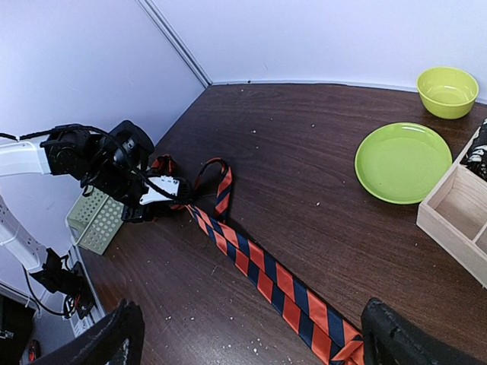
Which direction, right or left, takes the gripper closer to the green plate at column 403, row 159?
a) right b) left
a
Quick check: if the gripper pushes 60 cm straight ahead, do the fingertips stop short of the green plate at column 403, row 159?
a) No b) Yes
a
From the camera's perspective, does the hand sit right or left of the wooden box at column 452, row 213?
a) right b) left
b
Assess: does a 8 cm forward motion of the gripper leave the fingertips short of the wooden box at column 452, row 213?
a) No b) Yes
b
